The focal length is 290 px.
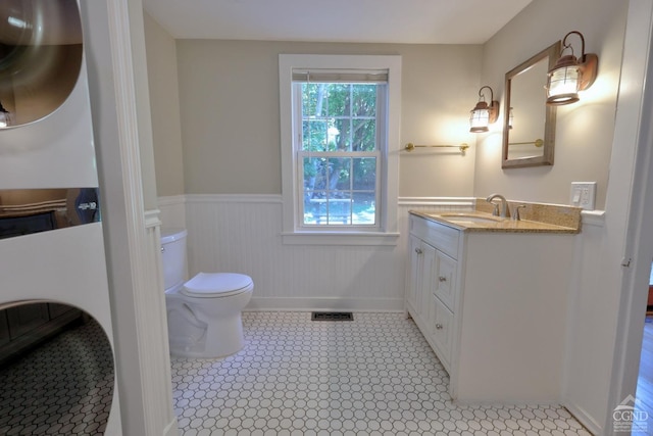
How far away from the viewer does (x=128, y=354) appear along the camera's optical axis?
1003 mm

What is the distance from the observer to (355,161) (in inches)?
95.0

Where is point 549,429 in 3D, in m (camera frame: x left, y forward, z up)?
(-1.03, 1.34, -0.97)

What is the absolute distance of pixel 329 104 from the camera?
235cm

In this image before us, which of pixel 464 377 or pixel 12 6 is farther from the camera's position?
pixel 464 377

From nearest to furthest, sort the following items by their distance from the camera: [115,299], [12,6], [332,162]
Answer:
1. [12,6]
2. [115,299]
3. [332,162]

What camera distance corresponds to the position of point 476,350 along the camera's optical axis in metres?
1.46

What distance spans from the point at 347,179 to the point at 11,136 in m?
1.99

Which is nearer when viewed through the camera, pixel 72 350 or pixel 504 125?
pixel 72 350

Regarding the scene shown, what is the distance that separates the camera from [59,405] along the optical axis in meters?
0.75

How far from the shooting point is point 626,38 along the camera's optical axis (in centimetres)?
115

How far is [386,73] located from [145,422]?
2499 millimetres

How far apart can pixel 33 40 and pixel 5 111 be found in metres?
0.18

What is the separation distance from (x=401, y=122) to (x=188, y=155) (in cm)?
172

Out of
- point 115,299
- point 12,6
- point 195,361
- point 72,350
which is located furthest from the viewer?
point 195,361

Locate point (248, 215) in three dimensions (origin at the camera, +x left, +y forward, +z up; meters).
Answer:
(0.65, 2.40, 0.02)

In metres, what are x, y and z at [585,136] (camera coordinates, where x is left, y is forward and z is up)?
(-1.22, 1.37, 0.38)

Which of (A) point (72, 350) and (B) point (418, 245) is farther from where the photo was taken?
(B) point (418, 245)

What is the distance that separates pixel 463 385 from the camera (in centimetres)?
148

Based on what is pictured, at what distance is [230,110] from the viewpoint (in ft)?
7.45

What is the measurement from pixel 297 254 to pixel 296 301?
1.35ft

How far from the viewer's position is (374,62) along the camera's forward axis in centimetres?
223

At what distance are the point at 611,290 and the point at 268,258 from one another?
209cm
